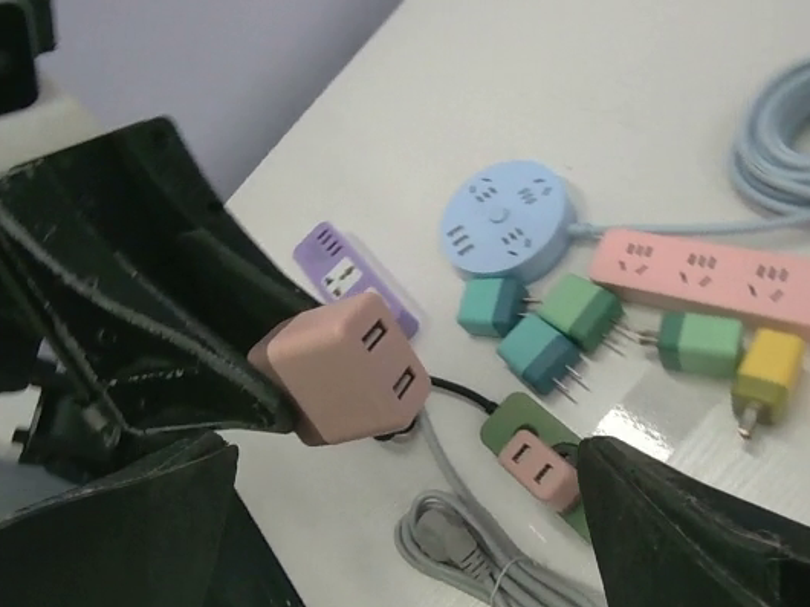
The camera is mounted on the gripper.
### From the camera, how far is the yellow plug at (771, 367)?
Approx. 33.3 cm.

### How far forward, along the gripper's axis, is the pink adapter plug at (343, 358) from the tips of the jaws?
Approx. 3.1 cm.

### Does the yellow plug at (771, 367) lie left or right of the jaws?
Right.

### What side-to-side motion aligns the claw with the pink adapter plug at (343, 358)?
Left 1.8 cm.

